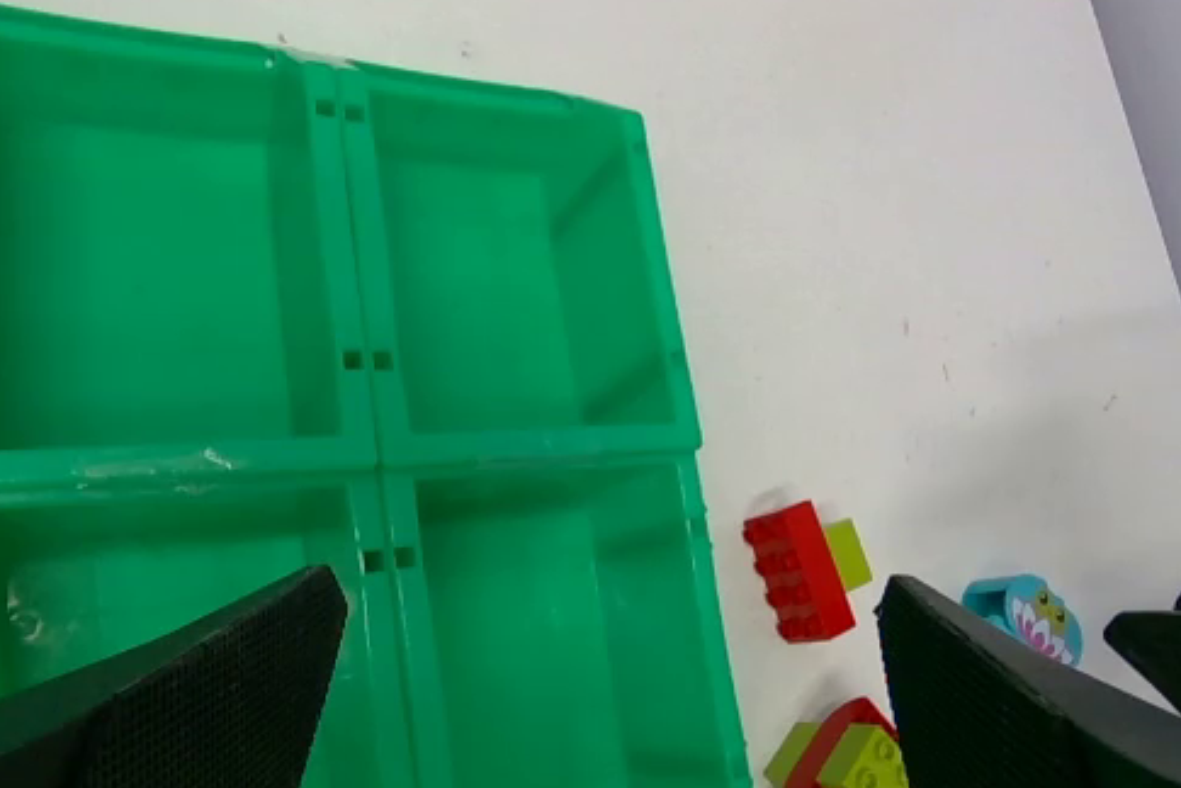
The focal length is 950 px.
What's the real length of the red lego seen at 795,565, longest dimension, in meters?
Around 0.061 m long.
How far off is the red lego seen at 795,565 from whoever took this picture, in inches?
Looks like 17.2 in.
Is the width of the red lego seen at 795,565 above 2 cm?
Yep
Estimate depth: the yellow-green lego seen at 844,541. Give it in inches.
That's 17.8 in.
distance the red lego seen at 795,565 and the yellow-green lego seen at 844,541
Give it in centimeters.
It comes to 3.0 cm.
